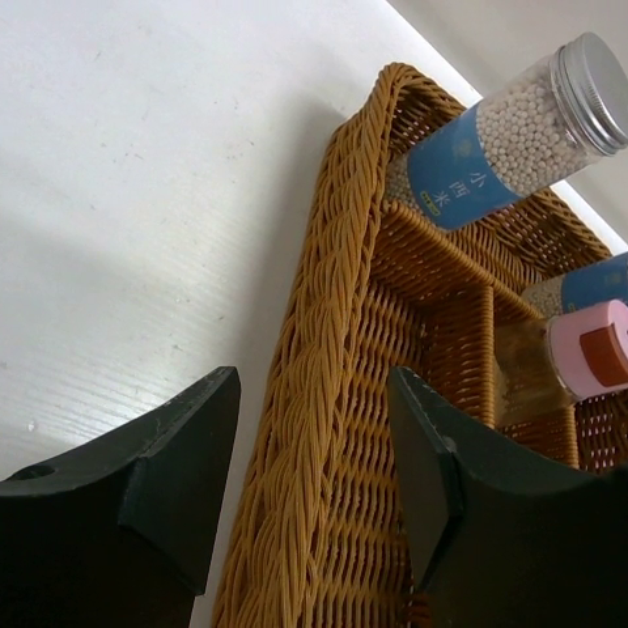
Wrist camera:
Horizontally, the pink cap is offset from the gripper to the right.
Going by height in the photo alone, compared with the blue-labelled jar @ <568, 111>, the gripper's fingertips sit lower.
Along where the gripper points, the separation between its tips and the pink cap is 2.9 inches.
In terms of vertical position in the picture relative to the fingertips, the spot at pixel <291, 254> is further up.
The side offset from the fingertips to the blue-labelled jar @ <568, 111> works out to 4.6 inches to the right.
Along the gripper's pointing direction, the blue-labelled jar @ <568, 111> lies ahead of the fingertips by 5.6 inches.
